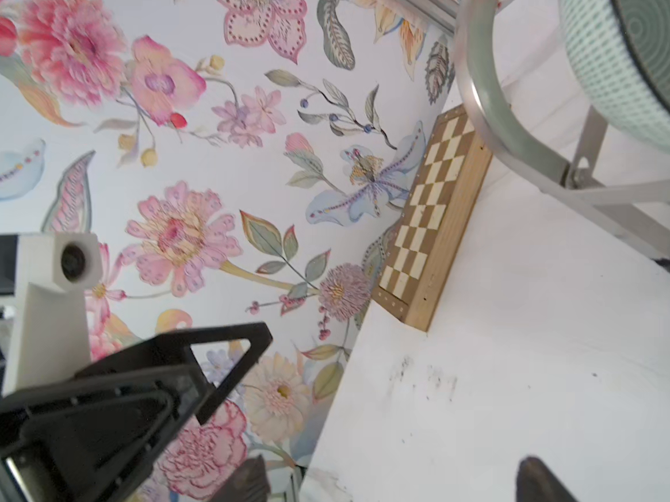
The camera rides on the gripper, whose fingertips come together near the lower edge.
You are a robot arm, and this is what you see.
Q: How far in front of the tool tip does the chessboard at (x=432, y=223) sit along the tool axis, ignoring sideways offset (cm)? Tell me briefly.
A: That'd be 31.7 cm.
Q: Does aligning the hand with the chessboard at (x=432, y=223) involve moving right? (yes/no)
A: Yes
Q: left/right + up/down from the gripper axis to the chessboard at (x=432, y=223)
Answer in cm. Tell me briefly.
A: Go 4.4 cm to the right and 5.7 cm down.
